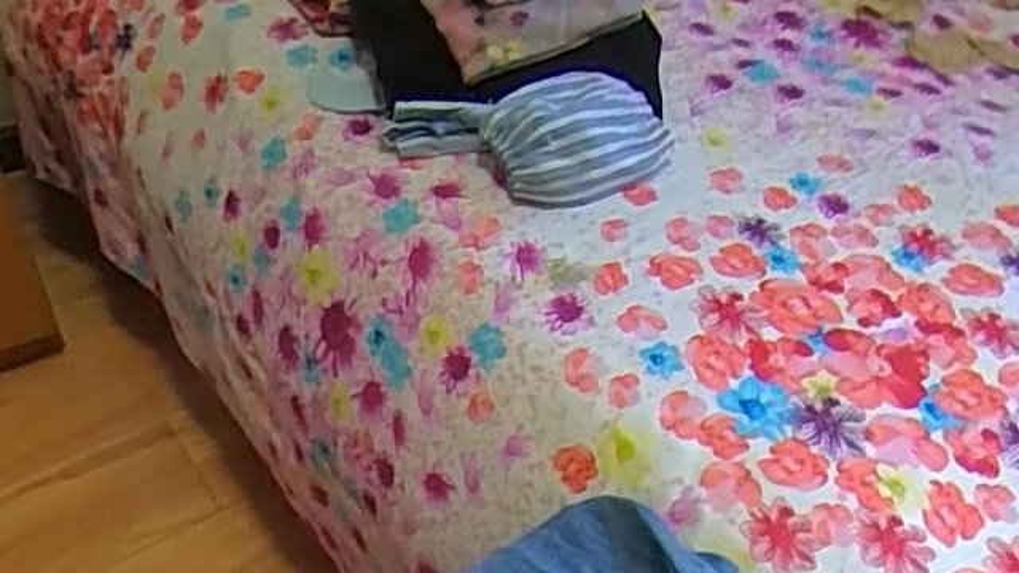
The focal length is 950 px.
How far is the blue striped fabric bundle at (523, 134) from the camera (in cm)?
64.6
